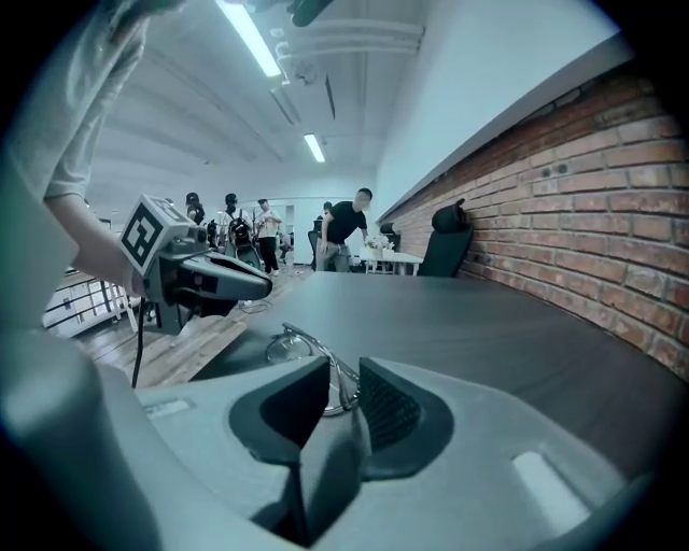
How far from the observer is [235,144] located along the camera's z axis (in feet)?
9.873

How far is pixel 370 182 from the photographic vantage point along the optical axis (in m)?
4.226

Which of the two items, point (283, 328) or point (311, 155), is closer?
point (283, 328)

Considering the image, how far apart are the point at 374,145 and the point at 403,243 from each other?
8.806 ft

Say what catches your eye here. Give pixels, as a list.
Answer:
- glasses (313, 350)

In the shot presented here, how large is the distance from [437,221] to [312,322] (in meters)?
1.038

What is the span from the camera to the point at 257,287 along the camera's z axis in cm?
17.9

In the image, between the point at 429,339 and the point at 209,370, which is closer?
the point at 209,370

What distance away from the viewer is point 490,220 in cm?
62.3

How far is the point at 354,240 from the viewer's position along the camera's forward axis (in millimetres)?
4484

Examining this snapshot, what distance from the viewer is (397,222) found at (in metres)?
2.487

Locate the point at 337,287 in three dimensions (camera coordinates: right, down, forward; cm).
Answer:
(-2.3, 3.8, 47.5)

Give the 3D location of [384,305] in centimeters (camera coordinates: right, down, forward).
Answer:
(8.8, 6.7, 35.3)

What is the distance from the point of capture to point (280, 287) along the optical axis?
112.84 inches

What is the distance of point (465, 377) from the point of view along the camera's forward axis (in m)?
0.141

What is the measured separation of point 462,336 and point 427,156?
1.351 metres

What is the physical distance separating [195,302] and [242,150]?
17.820 ft

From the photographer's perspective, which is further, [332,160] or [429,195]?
[332,160]
